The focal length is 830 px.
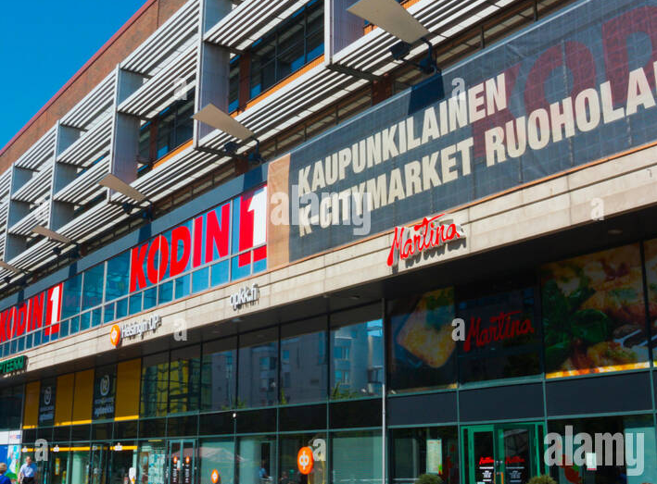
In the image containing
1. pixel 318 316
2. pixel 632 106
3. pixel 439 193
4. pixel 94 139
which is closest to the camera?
pixel 632 106

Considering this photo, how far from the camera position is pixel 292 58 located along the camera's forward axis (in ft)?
88.6

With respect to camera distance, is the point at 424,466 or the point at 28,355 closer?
the point at 424,466

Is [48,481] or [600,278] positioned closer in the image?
[600,278]

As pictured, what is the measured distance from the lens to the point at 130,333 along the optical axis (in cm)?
3125

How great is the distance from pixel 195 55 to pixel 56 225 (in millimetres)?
14613

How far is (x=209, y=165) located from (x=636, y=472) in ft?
59.4

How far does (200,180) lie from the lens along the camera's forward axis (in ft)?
101

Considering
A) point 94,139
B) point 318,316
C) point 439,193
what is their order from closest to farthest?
point 439,193, point 318,316, point 94,139

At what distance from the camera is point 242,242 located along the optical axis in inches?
1030

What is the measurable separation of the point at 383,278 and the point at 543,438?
17.0 ft

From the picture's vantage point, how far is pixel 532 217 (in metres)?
16.5

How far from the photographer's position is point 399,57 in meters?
21.0

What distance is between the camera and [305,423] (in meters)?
24.5

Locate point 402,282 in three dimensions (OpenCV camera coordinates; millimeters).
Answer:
(1838, 1012, 20709)

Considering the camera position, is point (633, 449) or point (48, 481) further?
point (48, 481)

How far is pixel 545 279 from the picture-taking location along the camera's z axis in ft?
60.5

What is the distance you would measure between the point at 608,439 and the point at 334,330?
9.57m

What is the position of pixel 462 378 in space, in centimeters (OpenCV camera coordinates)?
(320, 327, 1988)

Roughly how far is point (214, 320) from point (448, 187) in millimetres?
10616

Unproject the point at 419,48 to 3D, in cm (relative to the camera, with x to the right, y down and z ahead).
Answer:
(225, -481, 2083)

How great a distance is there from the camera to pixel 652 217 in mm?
15268

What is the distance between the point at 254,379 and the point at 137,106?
13.3m
